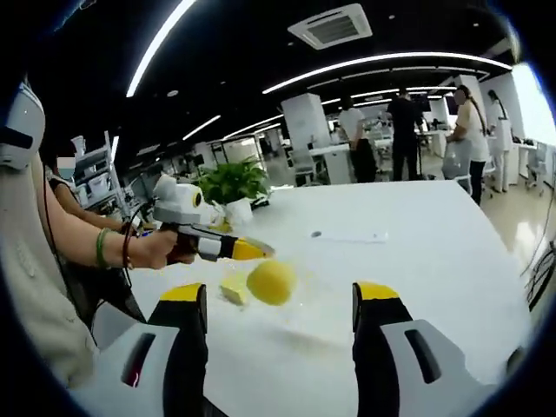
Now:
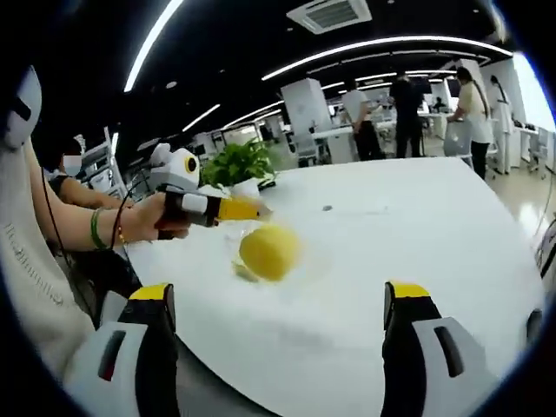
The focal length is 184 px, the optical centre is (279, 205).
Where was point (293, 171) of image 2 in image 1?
[287, 190]
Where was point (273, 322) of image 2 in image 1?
[255, 347]
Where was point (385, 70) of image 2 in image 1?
[385, 87]
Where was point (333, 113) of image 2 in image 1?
[332, 129]
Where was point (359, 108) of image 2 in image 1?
[356, 126]
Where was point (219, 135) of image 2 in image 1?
[219, 146]
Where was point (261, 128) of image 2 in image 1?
[260, 140]
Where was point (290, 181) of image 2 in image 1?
[283, 201]
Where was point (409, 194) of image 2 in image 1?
[402, 220]
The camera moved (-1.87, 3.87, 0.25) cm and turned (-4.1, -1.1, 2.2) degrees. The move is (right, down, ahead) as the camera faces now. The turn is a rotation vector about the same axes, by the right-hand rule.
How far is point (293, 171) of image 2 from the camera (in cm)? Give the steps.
Same point in image 1: (287, 190)
Lens distortion: small
Without the rotation = (287, 190) rotated by (4.1, 1.1, -2.2) degrees = (290, 176)
Parallax in y = 176 - 171 = 5 px, too small to triangulate
Depth by eye: about 130.4 cm
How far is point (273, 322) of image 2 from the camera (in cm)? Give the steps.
Same point in image 1: (255, 347)
Lens distortion: too large to triangulate
Depth by eye: about 30.2 cm
